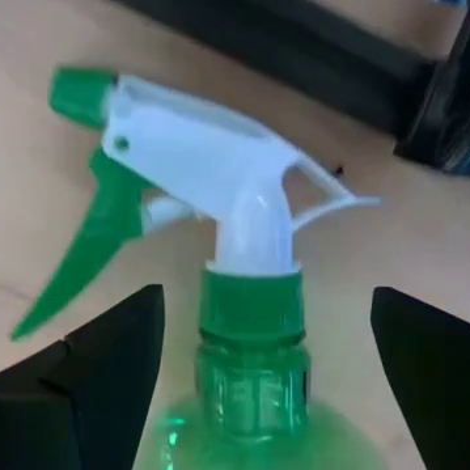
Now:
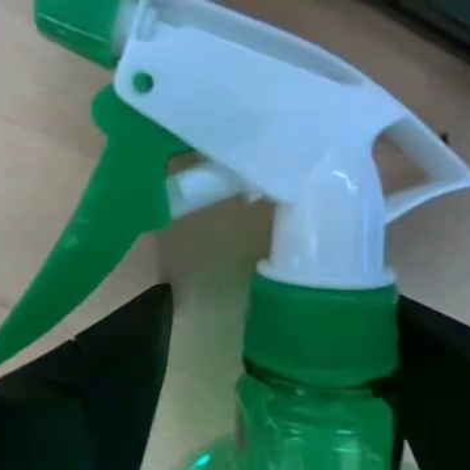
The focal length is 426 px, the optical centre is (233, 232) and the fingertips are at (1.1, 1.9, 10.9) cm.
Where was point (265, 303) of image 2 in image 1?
[211, 289]
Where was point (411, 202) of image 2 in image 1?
[309, 216]
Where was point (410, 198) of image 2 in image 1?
[309, 213]
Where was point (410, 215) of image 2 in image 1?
[311, 225]
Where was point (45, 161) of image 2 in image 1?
[50, 189]
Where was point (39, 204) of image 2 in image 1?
[48, 220]
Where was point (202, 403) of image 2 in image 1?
[175, 370]
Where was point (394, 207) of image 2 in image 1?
[298, 220]
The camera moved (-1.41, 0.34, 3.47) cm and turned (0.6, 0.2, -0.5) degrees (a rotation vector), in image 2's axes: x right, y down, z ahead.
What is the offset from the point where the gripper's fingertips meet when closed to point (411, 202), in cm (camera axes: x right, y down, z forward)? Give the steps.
Match in image 1: (309, 216)
Lens distortion: small
Without the rotation = (309, 216) rotated by (-0.6, -0.2, 0.5) degrees = (308, 221)
Parallax in x = 308 - 411 = -103 px
Pixels from centre = 308 - 233 = 75 px
Depth = (focal length · move right - pixels from centre · move ahead) / parallax = (426 · (-1.41) - 75 · 3.47) / (-103) = (-600.66 - 260.25) / (-103) = -860.91 / (-103) = 8.4 cm
Right of the camera = (x - centre x) · depth / focal length = (411 - 233) · 8.4 / 426 = 3.5 cm
Down from the camera = (y - centre y) · depth / focal length = (202 - 232) · 8.4 / 426 = -0.6 cm
From the fingertips = (right, down, depth) - fingertips = (3.5, -0.6, 8.4) - (1.1, 1.9, 10.9) = (2.4, -2.5, -2.5) cm
Between the fingers? no
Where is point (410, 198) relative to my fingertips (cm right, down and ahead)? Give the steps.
Match in image 1: (309, 213)
Lens distortion: small
Without the rotation = (309, 213) rotated by (-0.6, -0.2, 0.5) degrees = (308, 218)
Parallax in x = 308 - 410 = -102 px
Pixels from centre = 308 - 233 = 75 px
Depth = (focal length · move right - pixels from centre · move ahead) / parallax = (426 · (-1.41) - 75 · 3.47) / (-102) = (-600.66 - 260.25) / (-102) = -860.91 / (-102) = 8.4 cm
Right of the camera = (x - centre x) · depth / focal length = (410 - 233) · 8.4 / 426 = 3.5 cm
Down from the camera = (y - centre y) · depth / focal length = (198 - 232) · 8.4 / 426 = -0.7 cm
From the fingertips = (right, down, depth) - fingertips = (3.5, -0.7, 8.4) - (1.1, 1.9, 10.9) = (2.4, -2.6, -2.5) cm
Between the fingers? no
